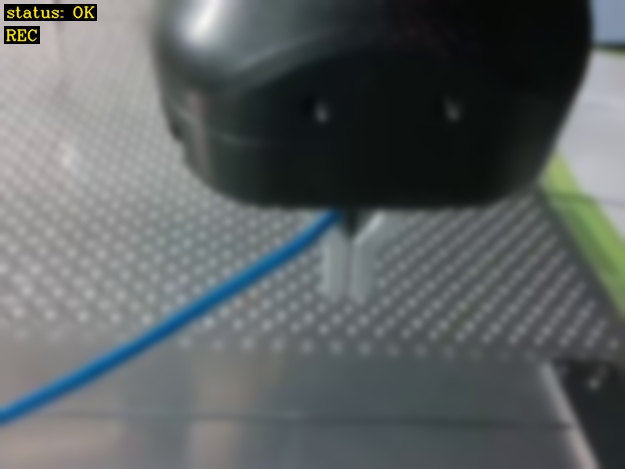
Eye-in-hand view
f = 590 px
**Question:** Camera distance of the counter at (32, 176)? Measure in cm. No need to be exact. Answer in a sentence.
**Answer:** It's 49 cm away.

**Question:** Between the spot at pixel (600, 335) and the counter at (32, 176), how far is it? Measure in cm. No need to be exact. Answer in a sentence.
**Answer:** It's about 46 cm.

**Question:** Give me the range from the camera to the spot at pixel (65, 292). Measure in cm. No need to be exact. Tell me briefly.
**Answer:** Close to 40 cm.

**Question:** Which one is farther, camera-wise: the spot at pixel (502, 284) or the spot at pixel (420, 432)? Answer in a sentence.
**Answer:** The spot at pixel (502, 284) is further.

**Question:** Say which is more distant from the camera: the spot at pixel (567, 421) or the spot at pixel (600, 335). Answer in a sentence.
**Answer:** That's the spot at pixel (600, 335).

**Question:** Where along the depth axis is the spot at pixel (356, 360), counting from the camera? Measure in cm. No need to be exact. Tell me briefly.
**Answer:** Looks like 39 cm.

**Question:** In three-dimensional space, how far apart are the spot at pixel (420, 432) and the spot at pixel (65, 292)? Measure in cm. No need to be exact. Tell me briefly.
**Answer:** Around 25 cm.

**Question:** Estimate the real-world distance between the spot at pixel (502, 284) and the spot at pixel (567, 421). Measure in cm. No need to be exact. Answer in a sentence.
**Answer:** I get 13 cm.

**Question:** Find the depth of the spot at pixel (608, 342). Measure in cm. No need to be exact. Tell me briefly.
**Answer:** 44 cm, roughly.

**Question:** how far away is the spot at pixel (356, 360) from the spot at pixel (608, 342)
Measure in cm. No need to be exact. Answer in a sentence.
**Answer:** It comes to 20 cm.

